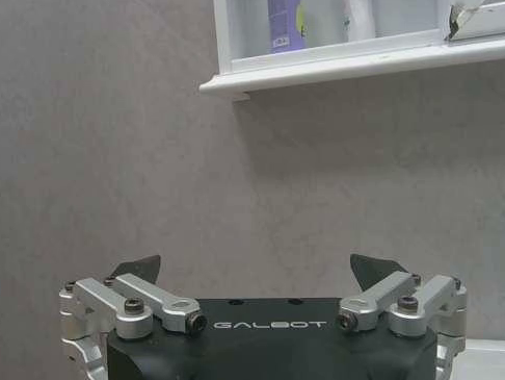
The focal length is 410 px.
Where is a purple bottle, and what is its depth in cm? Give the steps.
Pixel: (286, 11)
Edges: (269, 7), (301, 4)
Size in the image = √((301 − 269)² + (7 − 4)²) = 32 px
Physical size ≈ 4.0 cm
Depth = focal length × physical size / size in the image = 410 × 4.0 / 32 = 51.2 cm
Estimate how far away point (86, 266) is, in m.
0.736
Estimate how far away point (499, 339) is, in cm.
54.1
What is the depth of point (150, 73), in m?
0.666
